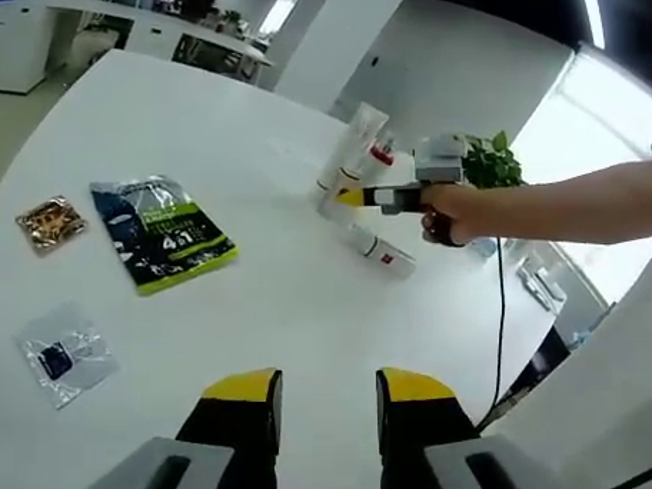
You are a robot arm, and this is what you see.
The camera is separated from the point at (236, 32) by 2.81 metres.
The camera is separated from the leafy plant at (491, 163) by 1.00 metres.
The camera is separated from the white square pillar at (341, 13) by 2.17 metres.
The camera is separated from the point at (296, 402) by 0.22 metres.
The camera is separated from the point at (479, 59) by 2.34 metres.
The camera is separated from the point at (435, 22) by 2.66 metres.
